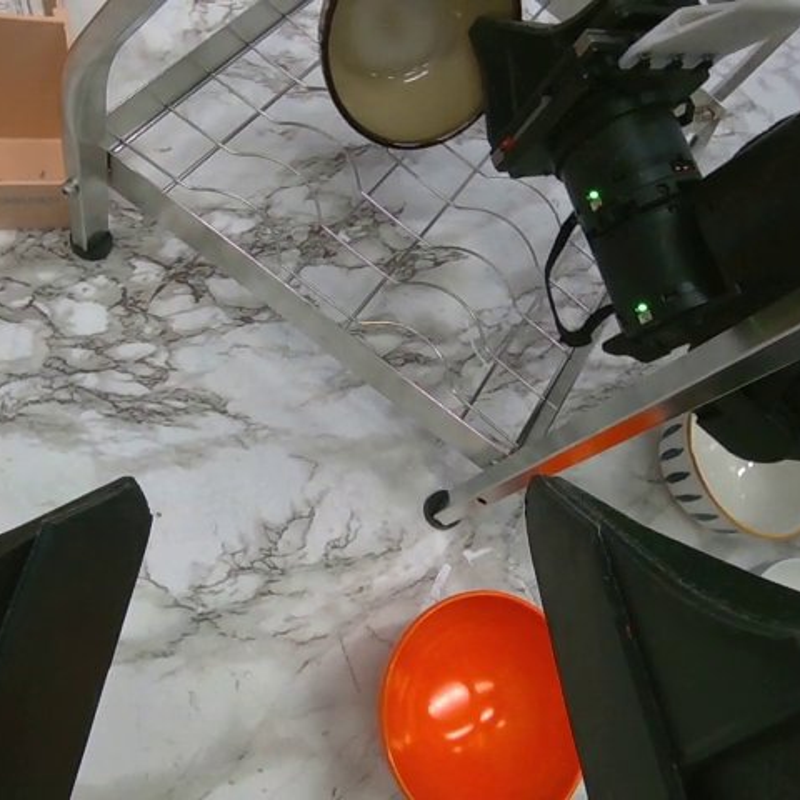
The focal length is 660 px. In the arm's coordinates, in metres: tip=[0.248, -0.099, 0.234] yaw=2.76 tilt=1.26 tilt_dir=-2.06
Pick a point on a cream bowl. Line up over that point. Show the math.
Cream bowl: at (779, 490)
Where the gripper would land: (225, 588)
Offset right in the picture ≈ 0.365 m
Offset up in the picture ≈ 0.068 m
Picture right, in the arm's axes = (cos(yaw), sin(yaw)) = (cos(2.76), sin(2.76)) = (-0.928, 0.372)
Picture up, in the arm's axes = (-sin(yaw), cos(yaw)) = (-0.372, -0.928)
Move = offset right × picture right + offset up × picture up = 0.365 × (-0.928, 0.372) + 0.068 × (-0.372, -0.928) = (-0.364, 0.073) m
New position = tip + move = (0.248, -0.099) + (-0.364, 0.073) = (-0.116, -0.026) m
Distance to move = √((-0.364)² + 0.073²) = 0.371 m
Lined up before the move (within 0.02 m)? 0.371 ≥ 0.02, so no
